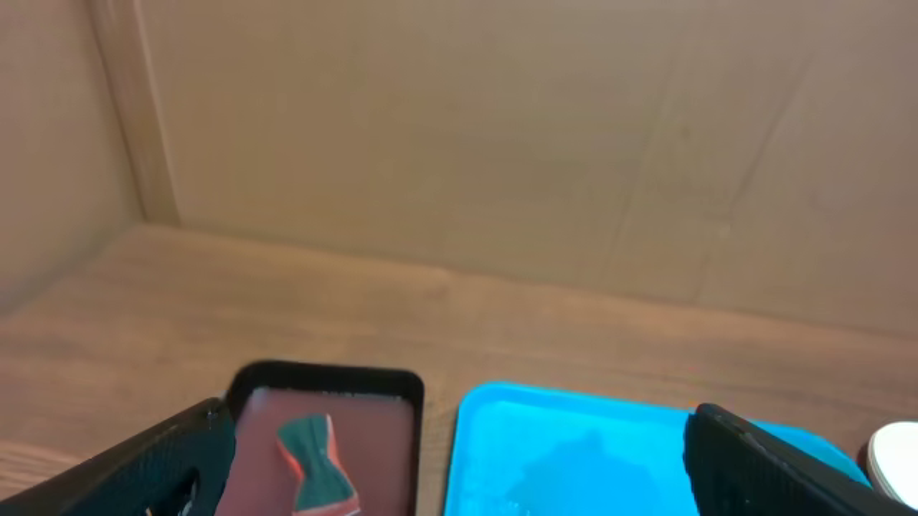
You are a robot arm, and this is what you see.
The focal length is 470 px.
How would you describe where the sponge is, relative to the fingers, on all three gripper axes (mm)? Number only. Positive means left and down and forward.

[111, 270, 187]

